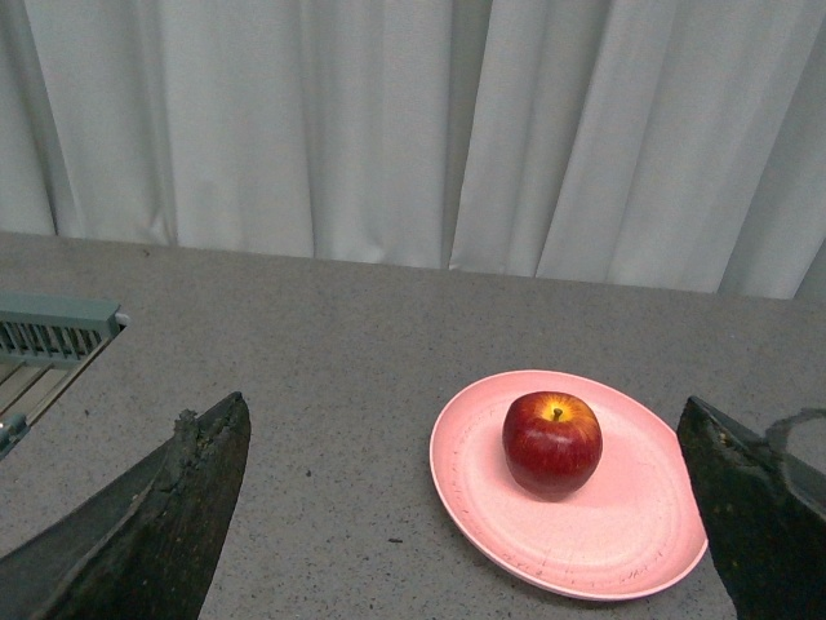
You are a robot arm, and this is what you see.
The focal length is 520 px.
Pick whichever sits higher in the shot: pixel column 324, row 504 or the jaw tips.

The jaw tips

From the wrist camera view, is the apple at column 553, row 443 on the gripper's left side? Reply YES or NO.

NO

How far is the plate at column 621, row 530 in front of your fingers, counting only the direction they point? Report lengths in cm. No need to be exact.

18 cm

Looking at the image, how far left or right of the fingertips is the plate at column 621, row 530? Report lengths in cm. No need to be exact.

Right by 15 cm

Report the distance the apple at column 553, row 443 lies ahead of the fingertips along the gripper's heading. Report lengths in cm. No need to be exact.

21 cm

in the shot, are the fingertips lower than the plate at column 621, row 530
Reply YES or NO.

NO

